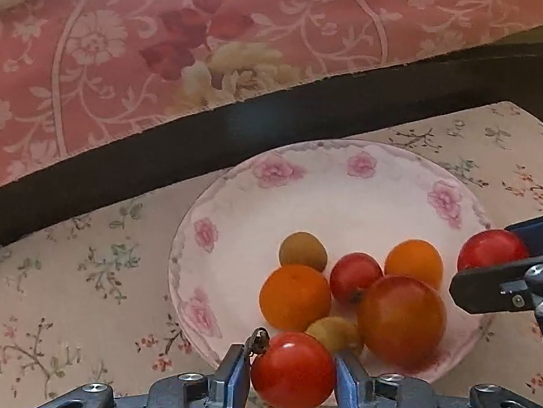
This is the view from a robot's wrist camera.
breadth of the round red cherry tomato near (293, 375)	1 in.
